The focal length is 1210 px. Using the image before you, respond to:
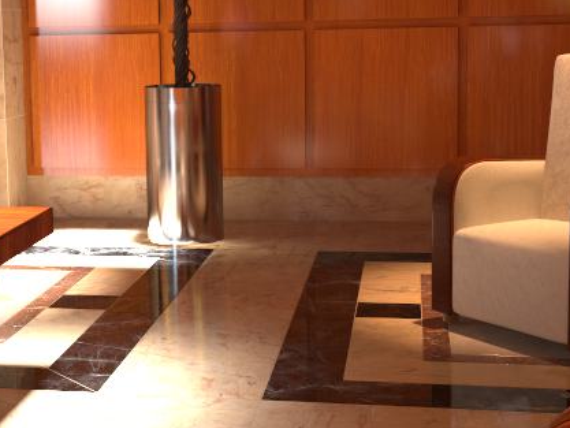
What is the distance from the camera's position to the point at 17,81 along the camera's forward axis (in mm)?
6656

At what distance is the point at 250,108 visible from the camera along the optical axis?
665 cm

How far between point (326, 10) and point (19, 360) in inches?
124

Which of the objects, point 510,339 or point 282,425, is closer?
point 282,425

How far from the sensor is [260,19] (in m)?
6.57

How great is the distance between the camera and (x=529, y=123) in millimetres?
6521

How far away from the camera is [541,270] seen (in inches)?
161

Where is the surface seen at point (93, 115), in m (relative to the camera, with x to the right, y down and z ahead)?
(-1.08, -0.55, 6.74)

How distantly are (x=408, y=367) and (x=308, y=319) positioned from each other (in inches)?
26.8

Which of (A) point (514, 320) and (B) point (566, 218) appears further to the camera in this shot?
(B) point (566, 218)

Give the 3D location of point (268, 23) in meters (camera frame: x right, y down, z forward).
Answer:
(-0.09, -1.03, 6.59)

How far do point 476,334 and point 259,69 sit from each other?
265 cm

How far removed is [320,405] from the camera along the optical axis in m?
3.59

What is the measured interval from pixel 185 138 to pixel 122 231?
760 mm

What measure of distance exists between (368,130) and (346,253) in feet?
3.34

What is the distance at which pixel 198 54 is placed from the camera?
663 centimetres

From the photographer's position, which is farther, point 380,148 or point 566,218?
point 380,148

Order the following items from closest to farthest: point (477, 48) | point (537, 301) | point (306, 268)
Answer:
1. point (537, 301)
2. point (306, 268)
3. point (477, 48)

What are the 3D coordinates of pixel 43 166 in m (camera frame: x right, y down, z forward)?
(-1.38, -0.27, 6.82)

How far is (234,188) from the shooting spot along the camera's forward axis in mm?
6770

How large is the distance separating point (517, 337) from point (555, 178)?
2.01 ft

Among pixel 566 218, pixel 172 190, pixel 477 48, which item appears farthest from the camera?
pixel 477 48

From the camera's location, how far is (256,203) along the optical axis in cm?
677
